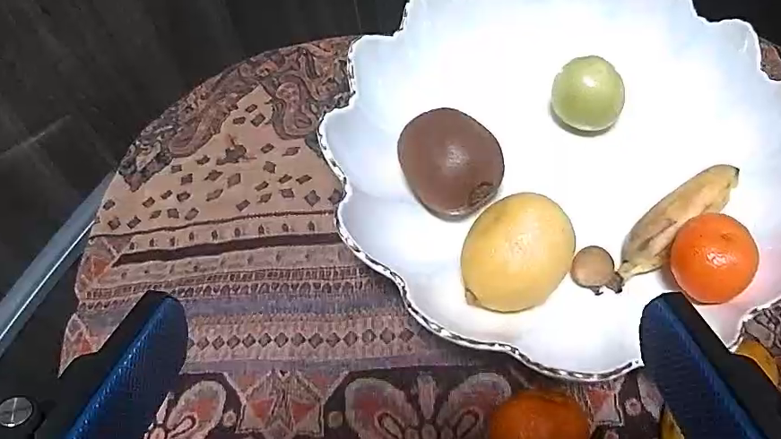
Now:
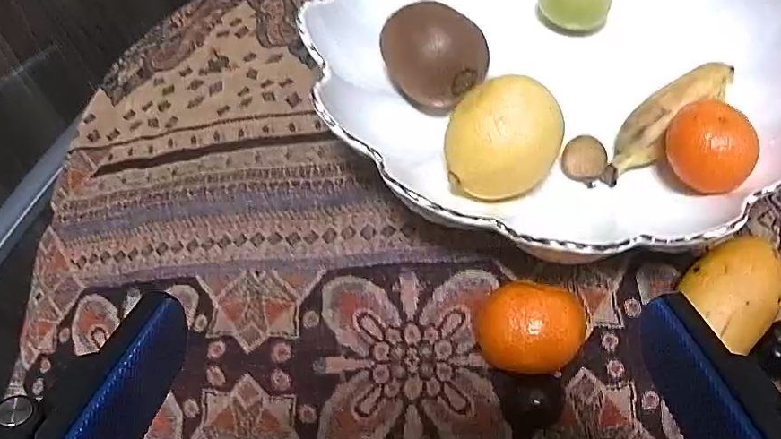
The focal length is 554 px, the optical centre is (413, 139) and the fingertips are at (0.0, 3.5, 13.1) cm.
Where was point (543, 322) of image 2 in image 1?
[550, 425]
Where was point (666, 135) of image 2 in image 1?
[671, 247]
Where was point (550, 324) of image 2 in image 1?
[556, 427]
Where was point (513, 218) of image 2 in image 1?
[526, 336]
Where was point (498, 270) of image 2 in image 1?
[509, 372]
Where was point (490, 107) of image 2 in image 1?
[506, 231]
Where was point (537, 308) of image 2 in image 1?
[545, 413]
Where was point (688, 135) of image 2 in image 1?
[692, 253]
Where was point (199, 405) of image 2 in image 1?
out of view
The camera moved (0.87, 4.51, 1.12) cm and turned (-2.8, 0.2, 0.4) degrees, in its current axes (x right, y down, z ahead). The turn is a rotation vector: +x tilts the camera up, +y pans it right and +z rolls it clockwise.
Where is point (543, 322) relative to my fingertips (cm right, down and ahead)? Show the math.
Match in image 1: (550, 425)
Lens distortion: too large to triangulate
Estimated depth ≈ 20.5 cm
Right of the camera ≈ 5.1 cm
Down from the camera ≈ 7.2 cm
Offset = (right, down, depth) - fingertips = (5.1, 7.2, 20.5) - (0.0, 3.5, 13.1) = (5.1, 3.7, 7.4) cm
Between the fingers? no
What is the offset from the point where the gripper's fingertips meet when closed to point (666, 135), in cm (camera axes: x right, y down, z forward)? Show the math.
Match in image 1: (671, 247)
Lens distortion: too large to triangulate
Estimated depth ≈ 24.8 cm
Right of the camera ≈ 12.3 cm
Down from the camera ≈ -0.2 cm
Offset = (right, down, depth) - fingertips = (12.3, -0.2, 24.8) - (0.0, 3.5, 13.1) = (12.3, -3.7, 11.7) cm
Between the fingers? no
